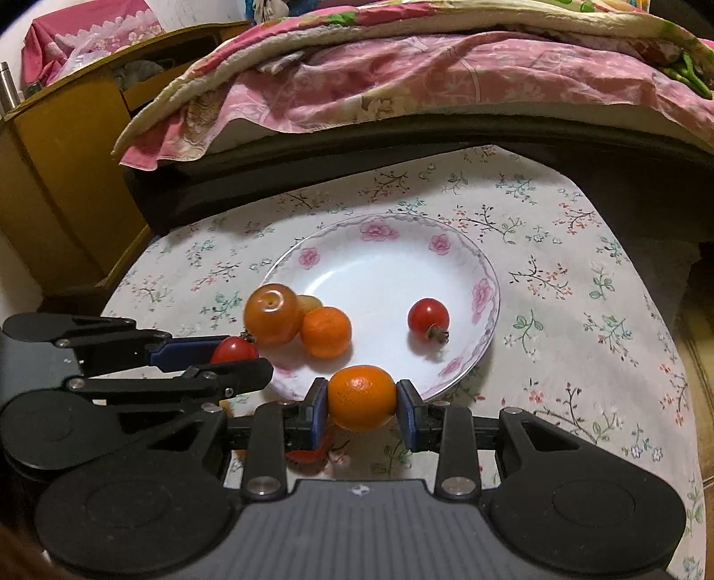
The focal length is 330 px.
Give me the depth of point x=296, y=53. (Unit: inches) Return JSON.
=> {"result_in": 11.5}
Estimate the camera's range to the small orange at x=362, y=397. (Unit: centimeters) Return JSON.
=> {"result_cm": 12.9}
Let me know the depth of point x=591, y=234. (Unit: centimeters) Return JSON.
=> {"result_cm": 26.3}
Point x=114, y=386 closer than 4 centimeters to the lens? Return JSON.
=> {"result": false}
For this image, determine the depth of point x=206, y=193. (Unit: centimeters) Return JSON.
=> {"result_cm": 40.2}
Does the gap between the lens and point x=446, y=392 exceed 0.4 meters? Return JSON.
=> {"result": false}
